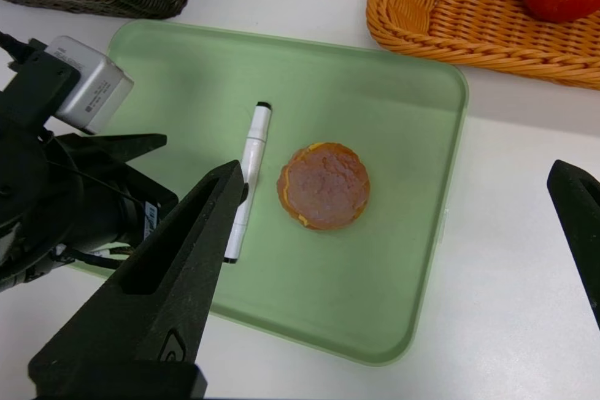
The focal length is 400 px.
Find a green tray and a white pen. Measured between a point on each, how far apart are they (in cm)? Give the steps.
Green tray: at (324, 287), depth: about 35.2 cm
White pen: at (259, 126), depth: about 37.7 cm
Gap across the image: about 16.0 cm
Depth gap = 37.7 - 35.2 = 2.5 cm
Total distance = sqrt(gap across the image^2 + depth gap^2) = sqrt(16.0^2 + 2.5^2) = 16.2 cm
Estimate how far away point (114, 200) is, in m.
0.255
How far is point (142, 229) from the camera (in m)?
0.266
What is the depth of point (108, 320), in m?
0.067
